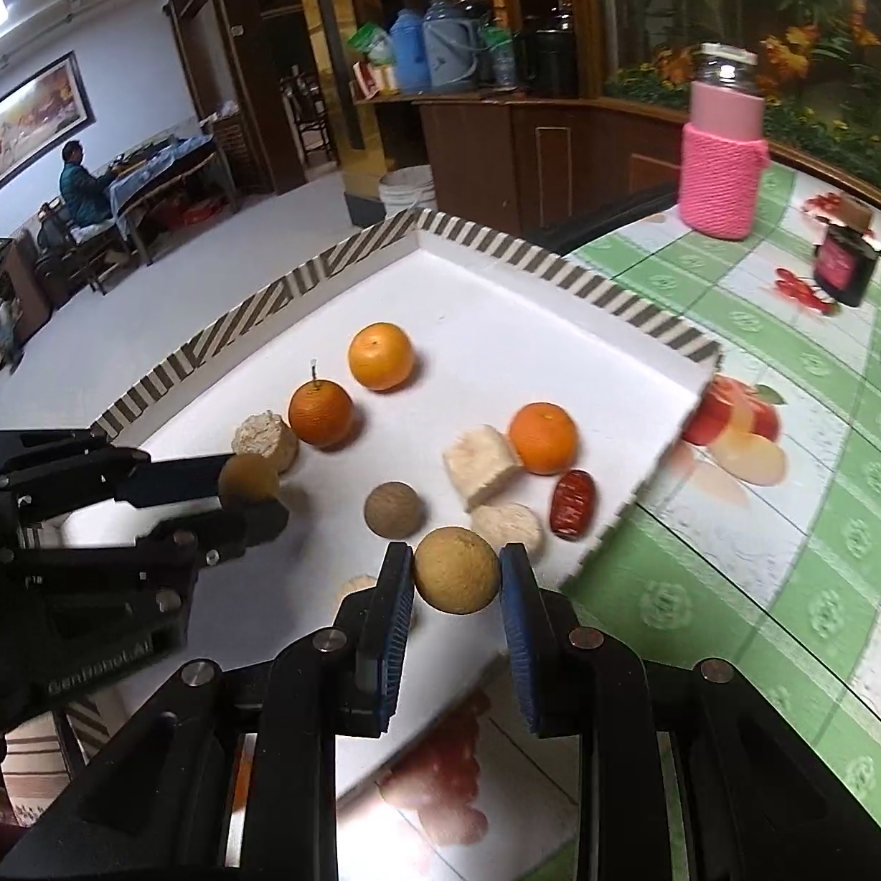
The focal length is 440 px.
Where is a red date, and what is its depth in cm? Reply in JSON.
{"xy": [575, 497], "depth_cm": 16.7}
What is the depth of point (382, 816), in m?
0.113
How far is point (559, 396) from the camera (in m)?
0.215
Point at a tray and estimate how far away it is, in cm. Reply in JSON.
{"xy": [506, 325], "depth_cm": 24.9}
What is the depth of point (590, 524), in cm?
17.3
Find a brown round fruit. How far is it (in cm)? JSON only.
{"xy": [455, 564], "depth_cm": 10.9}
